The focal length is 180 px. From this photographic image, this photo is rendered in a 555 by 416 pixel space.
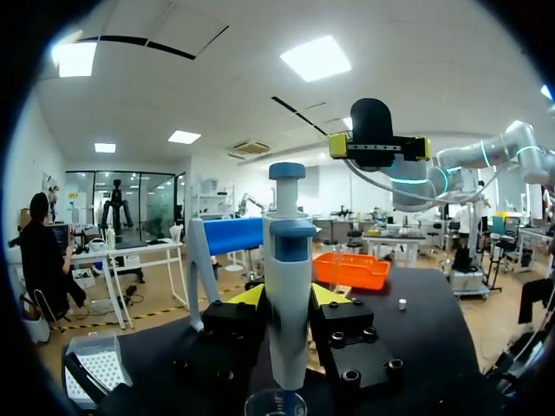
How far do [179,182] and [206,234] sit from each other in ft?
19.005

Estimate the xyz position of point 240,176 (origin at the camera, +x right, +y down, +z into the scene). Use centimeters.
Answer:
(-146.3, -129.9, 567.7)

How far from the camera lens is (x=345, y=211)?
468.0cm

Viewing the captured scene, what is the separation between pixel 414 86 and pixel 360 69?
32.03 inches

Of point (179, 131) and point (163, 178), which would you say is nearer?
point (179, 131)

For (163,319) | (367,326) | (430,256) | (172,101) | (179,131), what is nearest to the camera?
(367,326)

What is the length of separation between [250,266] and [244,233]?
2572mm

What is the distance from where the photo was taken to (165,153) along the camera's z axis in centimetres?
390.4

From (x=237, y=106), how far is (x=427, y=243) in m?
5.390

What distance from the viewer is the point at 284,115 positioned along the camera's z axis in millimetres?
2770

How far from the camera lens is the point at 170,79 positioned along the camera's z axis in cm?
139.2

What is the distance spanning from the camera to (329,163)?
567.4 cm

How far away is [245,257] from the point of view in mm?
3520

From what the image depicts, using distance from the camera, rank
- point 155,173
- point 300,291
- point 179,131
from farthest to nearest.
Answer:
point 155,173, point 179,131, point 300,291

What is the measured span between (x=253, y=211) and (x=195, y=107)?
3536mm

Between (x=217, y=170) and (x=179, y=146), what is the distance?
1.488 meters

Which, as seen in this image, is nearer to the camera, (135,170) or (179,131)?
(179,131)

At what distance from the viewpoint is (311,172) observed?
20.081 feet

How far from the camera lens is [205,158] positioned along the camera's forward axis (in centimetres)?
466.4

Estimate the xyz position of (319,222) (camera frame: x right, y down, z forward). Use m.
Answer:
(1.052, 0.171, 5.797)

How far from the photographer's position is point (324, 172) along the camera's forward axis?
19.191 ft

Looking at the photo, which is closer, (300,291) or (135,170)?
(300,291)

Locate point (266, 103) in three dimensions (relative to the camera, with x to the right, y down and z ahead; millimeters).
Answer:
(-293, -1683, 2351)
